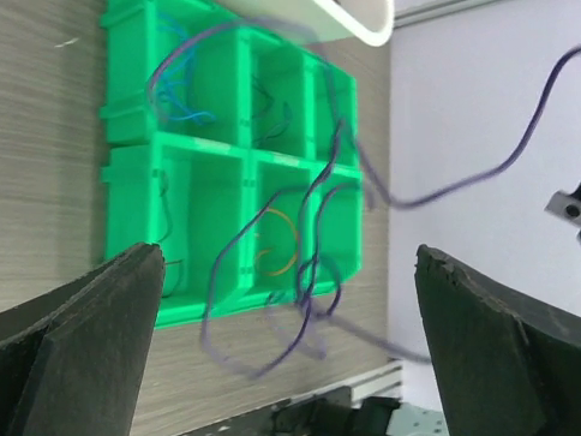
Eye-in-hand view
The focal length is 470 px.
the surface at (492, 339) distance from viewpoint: 92 millimeters
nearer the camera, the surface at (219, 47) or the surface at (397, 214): the surface at (219, 47)
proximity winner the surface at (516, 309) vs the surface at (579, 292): the surface at (516, 309)
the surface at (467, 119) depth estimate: 911 millimeters
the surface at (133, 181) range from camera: 406 millimeters
